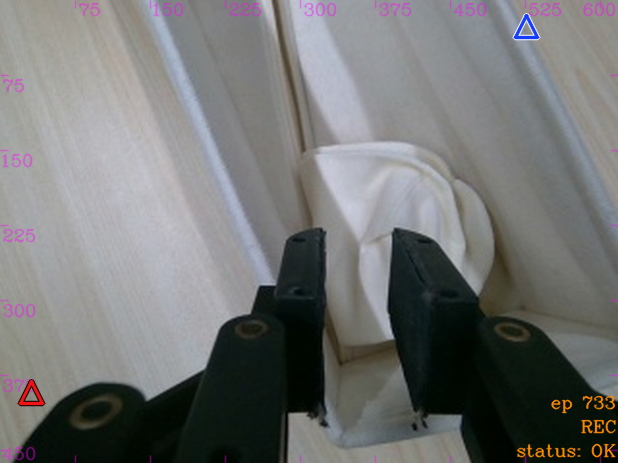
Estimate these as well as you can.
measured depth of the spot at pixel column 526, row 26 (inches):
9.0
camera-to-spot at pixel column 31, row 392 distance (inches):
9.0
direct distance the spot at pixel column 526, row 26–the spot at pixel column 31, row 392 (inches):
13.3
